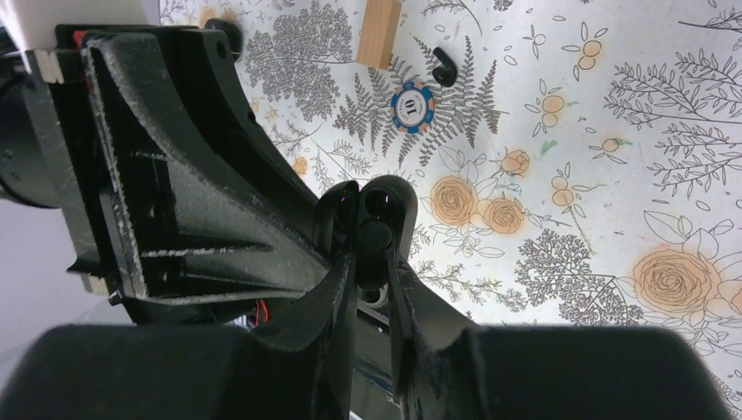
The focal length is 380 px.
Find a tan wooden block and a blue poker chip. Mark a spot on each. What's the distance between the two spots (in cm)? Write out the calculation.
Tan wooden block: at (379, 33), depth ≈ 29.3 cm
Blue poker chip: at (411, 107), depth ≈ 30.0 cm
Gap across the image ≈ 6.1 cm
Depth gap = 30.0 - 29.3 = 0.7 cm
Straight-line distance = √(gap across the image² + depth gap²) = √(6.1² + 0.7²) = 6.1 cm
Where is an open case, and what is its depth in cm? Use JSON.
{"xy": [395, 194], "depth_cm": 15.7}
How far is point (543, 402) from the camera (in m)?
0.030
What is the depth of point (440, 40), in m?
0.278
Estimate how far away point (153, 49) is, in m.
0.125
